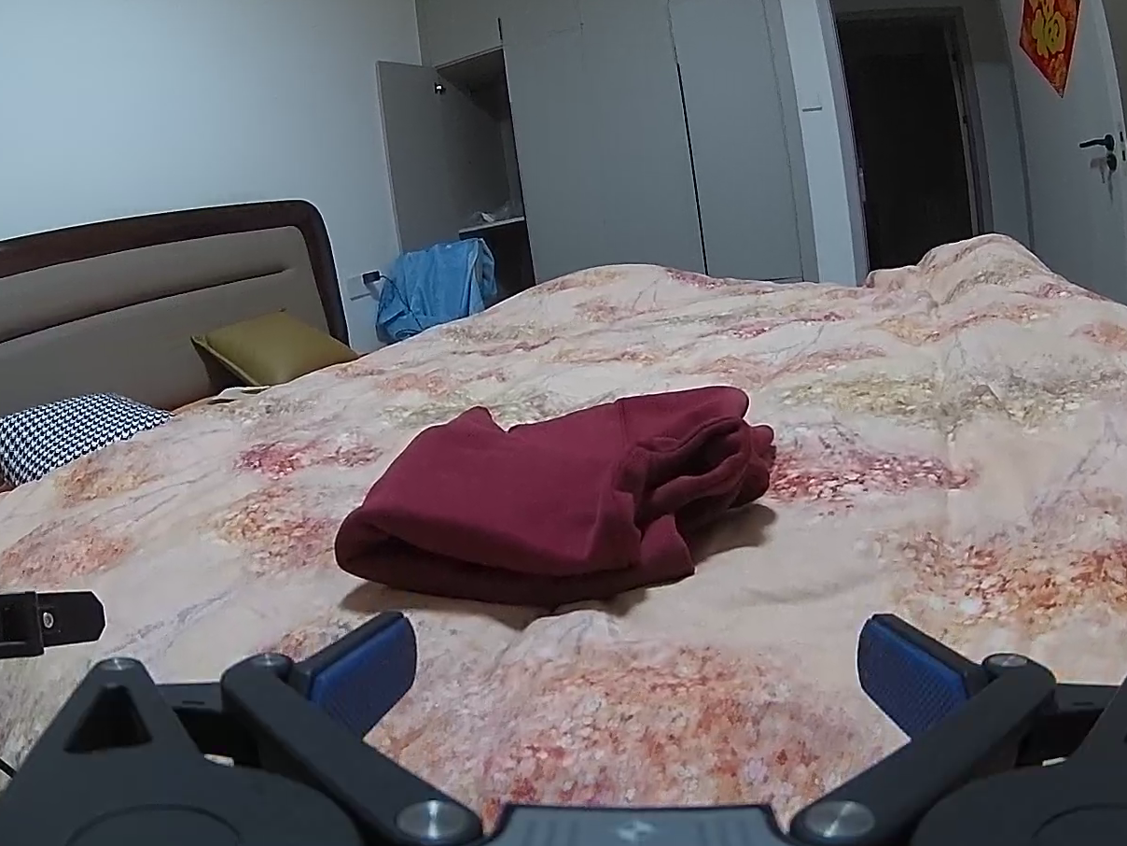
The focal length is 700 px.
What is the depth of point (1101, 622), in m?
0.246
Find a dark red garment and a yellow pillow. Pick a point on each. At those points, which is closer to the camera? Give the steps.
Dark red garment: pixel (585, 505), depth ≈ 38.8 cm
Yellow pillow: pixel (269, 349), depth ≈ 174.8 cm
Compare the depths: 38.8 < 174.8
Closer to the camera: dark red garment
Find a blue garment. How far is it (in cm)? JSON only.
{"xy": [445, 282], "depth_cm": 278.4}
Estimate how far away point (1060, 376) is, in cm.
57.7
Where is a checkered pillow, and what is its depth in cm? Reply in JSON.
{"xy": [47, 425], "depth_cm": 100.8}
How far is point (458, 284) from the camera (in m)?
2.776
